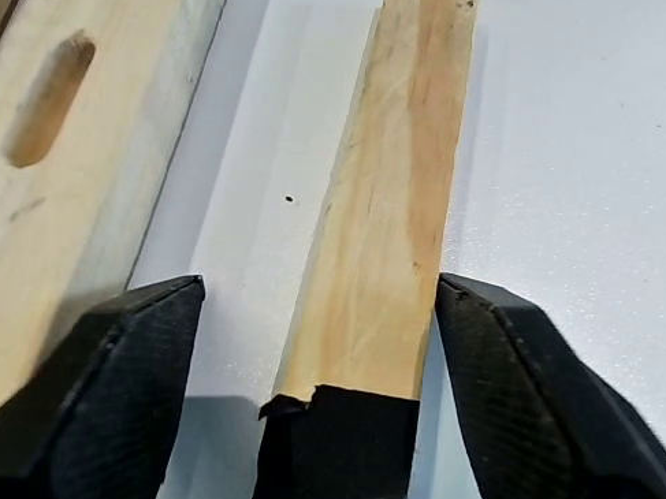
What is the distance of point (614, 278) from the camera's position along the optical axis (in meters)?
0.117

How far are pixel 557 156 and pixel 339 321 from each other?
0.089 m

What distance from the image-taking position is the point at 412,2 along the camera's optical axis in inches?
4.84

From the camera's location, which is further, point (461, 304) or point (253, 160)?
point (253, 160)

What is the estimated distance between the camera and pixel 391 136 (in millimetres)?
107

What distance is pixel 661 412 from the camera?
0.344ft

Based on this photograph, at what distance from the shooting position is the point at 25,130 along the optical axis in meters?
0.100

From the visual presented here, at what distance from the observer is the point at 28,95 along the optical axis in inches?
3.98

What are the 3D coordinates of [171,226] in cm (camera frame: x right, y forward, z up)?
(-4.6, 11.6, 0.7)

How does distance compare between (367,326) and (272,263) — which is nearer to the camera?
(367,326)

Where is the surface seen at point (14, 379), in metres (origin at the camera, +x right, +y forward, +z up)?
(-0.060, 0.074, -0.024)

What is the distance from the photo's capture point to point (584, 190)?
12.6cm

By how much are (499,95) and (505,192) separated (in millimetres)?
34

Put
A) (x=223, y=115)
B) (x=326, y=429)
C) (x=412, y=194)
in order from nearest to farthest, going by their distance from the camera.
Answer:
(x=326, y=429) < (x=412, y=194) < (x=223, y=115)

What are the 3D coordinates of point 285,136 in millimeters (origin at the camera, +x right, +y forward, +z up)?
(-15, 128, 35)

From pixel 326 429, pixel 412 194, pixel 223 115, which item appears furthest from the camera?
pixel 223 115

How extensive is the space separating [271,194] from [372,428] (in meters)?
0.071

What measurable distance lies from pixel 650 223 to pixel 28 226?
16.0 cm

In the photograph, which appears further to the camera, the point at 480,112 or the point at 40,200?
the point at 480,112

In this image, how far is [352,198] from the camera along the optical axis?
0.330ft

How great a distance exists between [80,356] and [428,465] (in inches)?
3.16

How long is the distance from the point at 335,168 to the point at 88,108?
0.217 ft

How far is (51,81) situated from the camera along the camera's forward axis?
10.6 centimetres
